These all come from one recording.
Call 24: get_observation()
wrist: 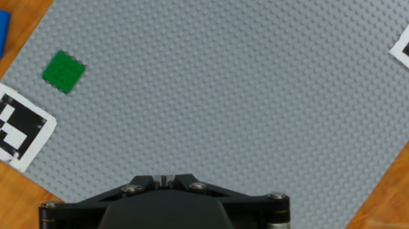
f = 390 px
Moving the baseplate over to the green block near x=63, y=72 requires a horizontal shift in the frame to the left.
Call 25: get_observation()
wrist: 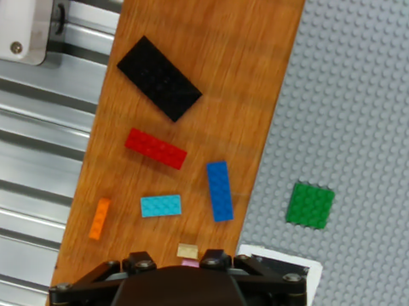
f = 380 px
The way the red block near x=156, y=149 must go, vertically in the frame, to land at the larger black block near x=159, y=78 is up.
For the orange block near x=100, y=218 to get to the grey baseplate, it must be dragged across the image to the right.
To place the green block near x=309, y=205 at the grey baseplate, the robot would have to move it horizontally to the right in the image.
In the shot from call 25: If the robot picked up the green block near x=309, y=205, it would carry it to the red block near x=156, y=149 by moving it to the left in the frame.
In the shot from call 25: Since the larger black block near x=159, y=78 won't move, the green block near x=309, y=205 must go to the left in the image to meet it.
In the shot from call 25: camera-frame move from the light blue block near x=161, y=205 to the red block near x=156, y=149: 0.3 centimetres left, 4.5 centimetres up and 1.1 centimetres back
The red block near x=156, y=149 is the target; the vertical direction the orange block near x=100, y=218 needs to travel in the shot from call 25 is up.
